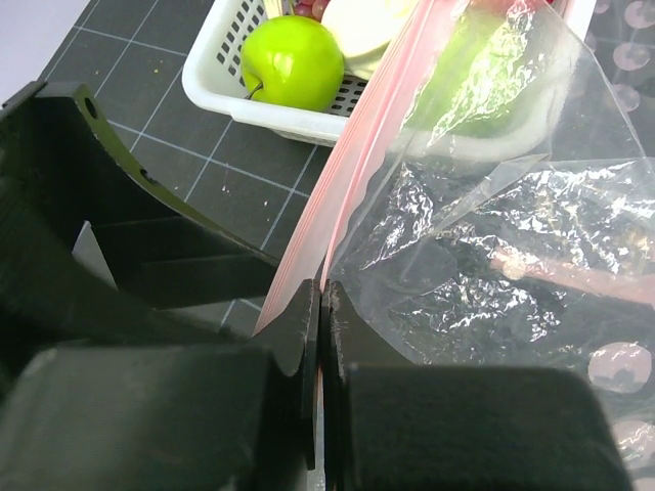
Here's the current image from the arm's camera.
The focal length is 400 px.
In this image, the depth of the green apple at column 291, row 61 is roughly 289 mm.
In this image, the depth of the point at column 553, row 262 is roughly 255 mm.
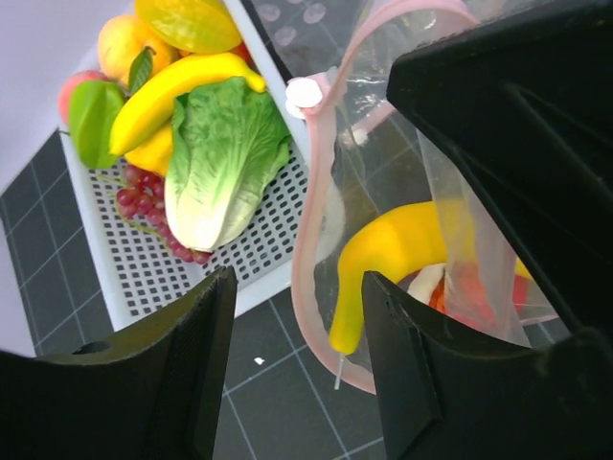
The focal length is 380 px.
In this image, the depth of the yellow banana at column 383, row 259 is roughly 175 mm.
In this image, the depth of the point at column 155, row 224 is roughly 443 mm.
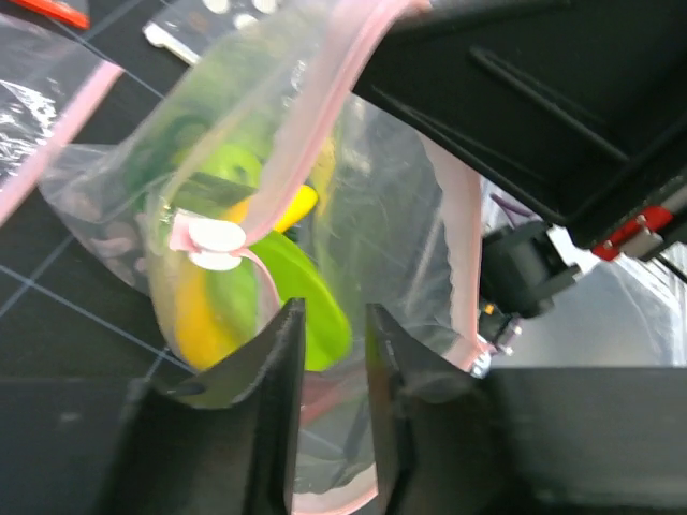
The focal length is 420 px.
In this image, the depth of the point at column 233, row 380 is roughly 78 mm.
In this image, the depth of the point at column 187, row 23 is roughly 439 mm.
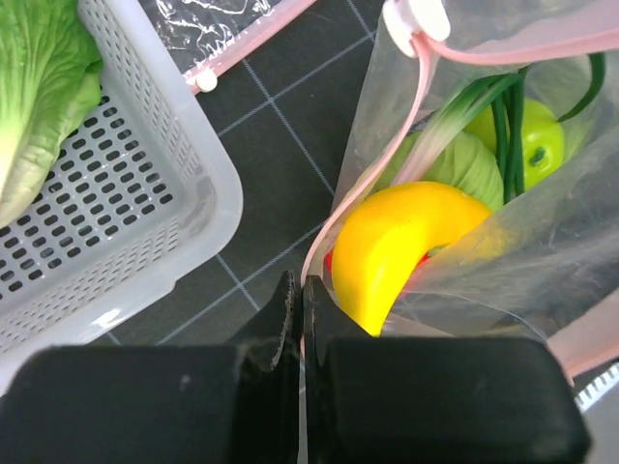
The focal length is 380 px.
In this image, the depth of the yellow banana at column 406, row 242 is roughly 159 mm.
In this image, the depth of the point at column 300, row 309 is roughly 104 mm.
